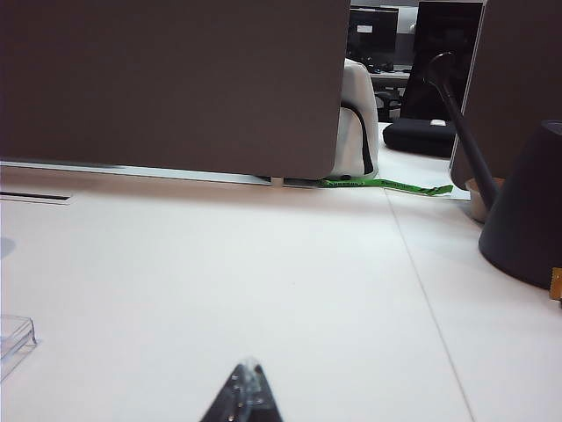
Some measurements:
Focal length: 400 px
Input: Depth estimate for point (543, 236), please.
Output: 0.45 m
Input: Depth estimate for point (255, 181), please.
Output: 0.75 m
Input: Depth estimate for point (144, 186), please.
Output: 0.70 m
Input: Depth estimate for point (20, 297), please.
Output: 0.40 m
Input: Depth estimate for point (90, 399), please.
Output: 0.29 m
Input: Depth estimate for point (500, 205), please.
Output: 0.50 m
